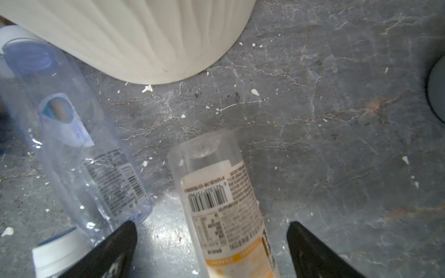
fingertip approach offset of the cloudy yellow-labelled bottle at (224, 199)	1.1 cm.
